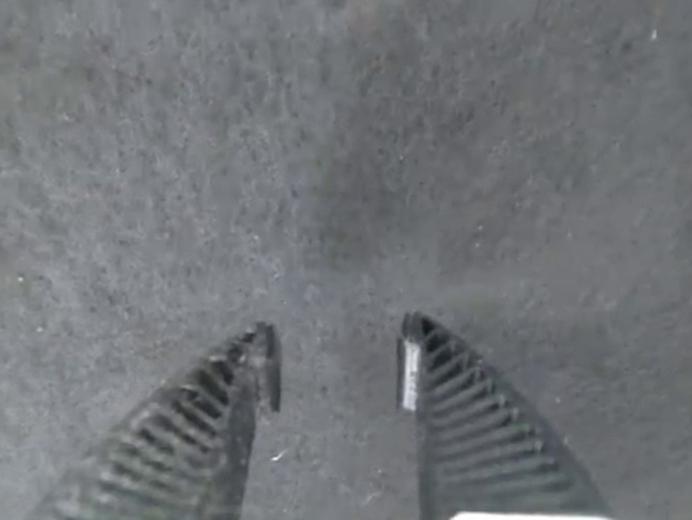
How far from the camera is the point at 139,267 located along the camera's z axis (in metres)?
0.134

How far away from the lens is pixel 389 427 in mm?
150

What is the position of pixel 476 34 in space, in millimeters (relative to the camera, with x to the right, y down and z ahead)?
(24, -41, 118)

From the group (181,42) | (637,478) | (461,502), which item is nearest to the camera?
(461,502)

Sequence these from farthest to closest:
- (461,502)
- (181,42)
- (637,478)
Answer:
(637,478)
(181,42)
(461,502)

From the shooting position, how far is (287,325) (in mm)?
139

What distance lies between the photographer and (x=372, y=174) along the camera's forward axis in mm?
127

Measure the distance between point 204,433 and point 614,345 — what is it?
3.69 inches

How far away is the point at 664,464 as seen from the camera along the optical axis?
15.6 cm

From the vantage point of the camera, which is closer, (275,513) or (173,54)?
(173,54)

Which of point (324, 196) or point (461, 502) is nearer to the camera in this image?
point (461, 502)

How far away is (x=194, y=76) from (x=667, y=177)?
0.095m

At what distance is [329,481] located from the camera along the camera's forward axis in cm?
15.5

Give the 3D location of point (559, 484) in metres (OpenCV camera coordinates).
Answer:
(0.028, 0.029, 0.085)

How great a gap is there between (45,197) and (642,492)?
0.154 metres

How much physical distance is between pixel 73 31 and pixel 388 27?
0.190 ft

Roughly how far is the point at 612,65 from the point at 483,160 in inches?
1.12

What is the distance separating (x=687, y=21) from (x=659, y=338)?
0.066 meters

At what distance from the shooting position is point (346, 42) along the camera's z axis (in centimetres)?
11.7

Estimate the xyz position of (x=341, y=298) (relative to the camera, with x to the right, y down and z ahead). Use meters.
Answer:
(-0.001, 0.008, 0.137)

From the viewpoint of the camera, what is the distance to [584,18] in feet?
0.383

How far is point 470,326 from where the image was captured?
14.1cm

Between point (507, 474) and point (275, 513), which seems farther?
point (275, 513)
